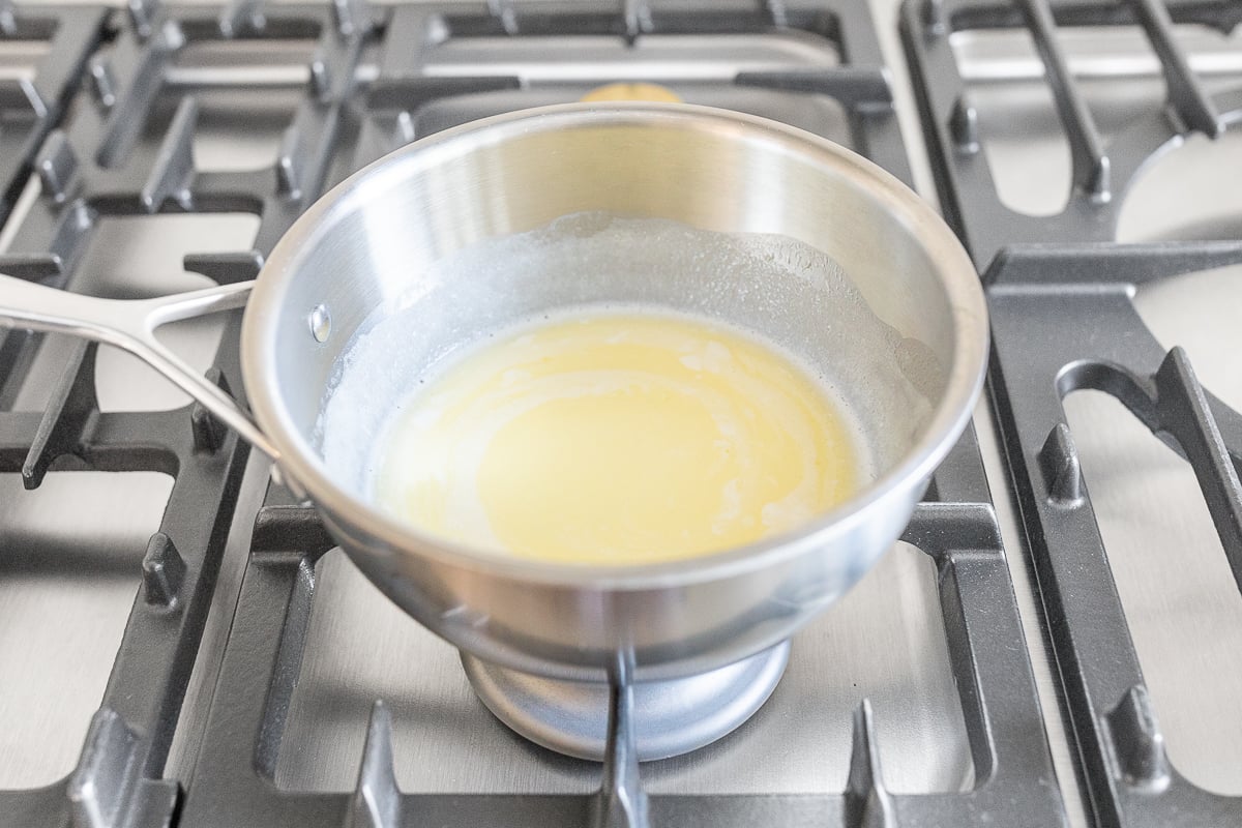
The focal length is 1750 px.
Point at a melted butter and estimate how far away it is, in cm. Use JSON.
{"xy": [617, 443], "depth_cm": 45.0}
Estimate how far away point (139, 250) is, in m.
0.538
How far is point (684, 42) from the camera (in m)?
0.608
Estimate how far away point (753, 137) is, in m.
0.431
